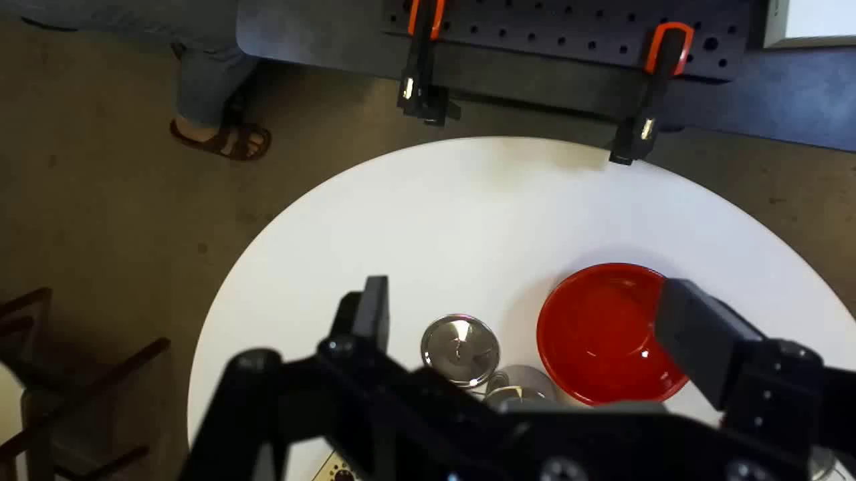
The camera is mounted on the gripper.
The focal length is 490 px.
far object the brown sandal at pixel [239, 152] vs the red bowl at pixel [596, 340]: the brown sandal
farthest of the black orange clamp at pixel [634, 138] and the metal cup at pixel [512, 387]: the metal cup
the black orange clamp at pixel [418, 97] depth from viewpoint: 479 millimetres
